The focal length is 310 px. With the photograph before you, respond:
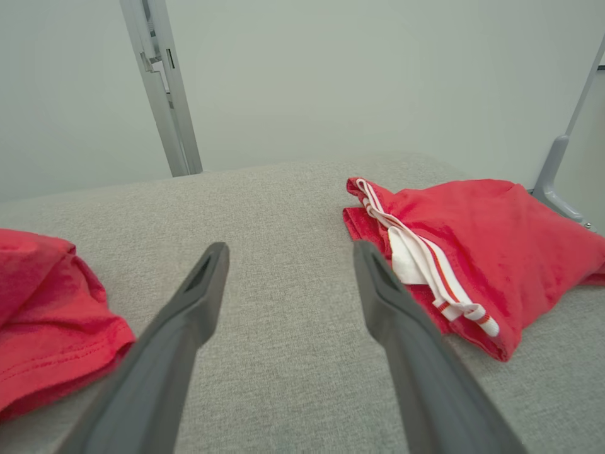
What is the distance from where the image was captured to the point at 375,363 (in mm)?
194

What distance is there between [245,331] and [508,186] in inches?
12.34

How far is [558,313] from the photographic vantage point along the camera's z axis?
0.750 feet

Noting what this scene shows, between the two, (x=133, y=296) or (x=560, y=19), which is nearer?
(x=133, y=296)

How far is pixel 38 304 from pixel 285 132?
2.049 ft

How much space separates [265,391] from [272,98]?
628mm

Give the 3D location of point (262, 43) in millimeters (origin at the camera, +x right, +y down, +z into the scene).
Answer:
(-80, -370, 615)

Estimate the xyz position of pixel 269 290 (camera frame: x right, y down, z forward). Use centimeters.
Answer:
(-2.6, 4.9, 24.1)

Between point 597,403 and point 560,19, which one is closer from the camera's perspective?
point 597,403

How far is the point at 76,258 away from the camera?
0.696 ft

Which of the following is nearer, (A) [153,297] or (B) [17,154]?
(A) [153,297]

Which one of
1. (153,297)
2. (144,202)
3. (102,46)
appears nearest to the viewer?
(153,297)

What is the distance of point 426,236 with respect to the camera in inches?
9.78

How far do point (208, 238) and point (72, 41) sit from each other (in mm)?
549

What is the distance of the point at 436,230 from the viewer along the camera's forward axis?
9.86 inches

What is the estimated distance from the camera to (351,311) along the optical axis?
22.5 centimetres

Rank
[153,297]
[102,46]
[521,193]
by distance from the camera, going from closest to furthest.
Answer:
[153,297] → [521,193] → [102,46]

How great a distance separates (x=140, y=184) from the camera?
424mm

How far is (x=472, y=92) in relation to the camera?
2.465 feet

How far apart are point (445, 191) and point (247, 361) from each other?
0.243 m

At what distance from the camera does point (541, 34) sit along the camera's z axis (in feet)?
2.299

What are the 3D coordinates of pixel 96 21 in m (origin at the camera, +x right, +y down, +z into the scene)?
(-0.378, -0.379, 0.527)

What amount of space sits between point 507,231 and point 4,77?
83.7cm
